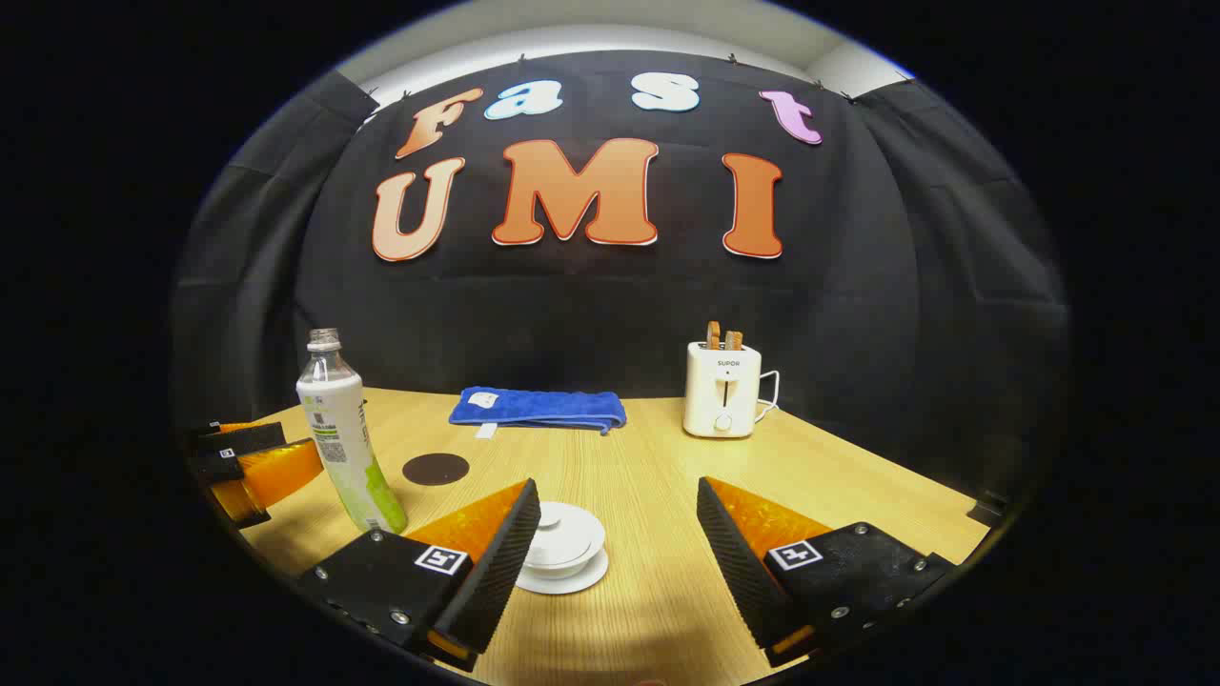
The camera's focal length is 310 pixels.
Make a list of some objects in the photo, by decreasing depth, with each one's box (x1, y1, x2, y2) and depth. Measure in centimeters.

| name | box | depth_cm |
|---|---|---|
| orange letter | [722, 153, 783, 258] | 68.5 |
| orange letter | [492, 139, 659, 246] | 63.6 |
| orange letter | [372, 158, 464, 262] | 60.5 |
| blue towel | [449, 387, 626, 435] | 60.3 |
| white toaster | [683, 341, 779, 437] | 50.6 |
| dark round coaster | [402, 454, 469, 485] | 33.7 |
| white lidded bowl | [523, 501, 605, 579] | 17.2 |

